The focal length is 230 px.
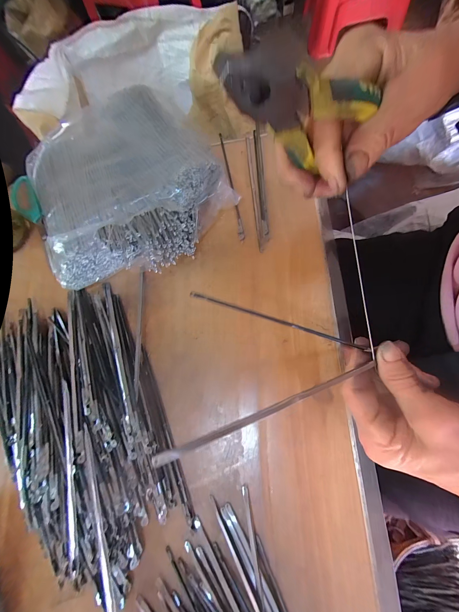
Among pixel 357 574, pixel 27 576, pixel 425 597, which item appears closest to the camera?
pixel 357 574

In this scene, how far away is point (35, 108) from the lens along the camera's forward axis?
0.33 m

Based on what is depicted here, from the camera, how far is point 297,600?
204 mm

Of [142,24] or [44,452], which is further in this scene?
[142,24]

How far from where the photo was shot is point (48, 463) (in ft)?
0.75

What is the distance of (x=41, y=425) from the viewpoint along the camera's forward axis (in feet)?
0.79

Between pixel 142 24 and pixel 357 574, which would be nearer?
pixel 357 574

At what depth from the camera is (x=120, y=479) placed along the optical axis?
0.22 metres

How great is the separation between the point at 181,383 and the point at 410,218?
0.49 m

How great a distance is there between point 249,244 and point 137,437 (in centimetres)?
23.9

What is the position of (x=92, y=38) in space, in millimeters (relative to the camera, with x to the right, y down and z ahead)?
(-194, -377, 330)

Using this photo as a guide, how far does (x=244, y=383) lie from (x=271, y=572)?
0.527 ft

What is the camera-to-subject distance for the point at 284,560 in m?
0.21

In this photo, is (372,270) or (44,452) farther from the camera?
(372,270)

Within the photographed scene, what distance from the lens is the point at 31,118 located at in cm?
32.5

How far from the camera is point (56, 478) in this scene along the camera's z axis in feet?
0.73

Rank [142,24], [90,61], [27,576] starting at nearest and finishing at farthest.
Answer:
[27,576] < [142,24] < [90,61]

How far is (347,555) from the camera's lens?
0.21m

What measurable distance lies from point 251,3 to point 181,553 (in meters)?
2.12

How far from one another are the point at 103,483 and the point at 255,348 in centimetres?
19.1

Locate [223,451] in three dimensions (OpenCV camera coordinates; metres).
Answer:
(-0.006, 0.148, 0.239)

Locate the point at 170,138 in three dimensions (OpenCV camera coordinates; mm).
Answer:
(-67, -189, 263)

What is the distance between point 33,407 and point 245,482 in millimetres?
234
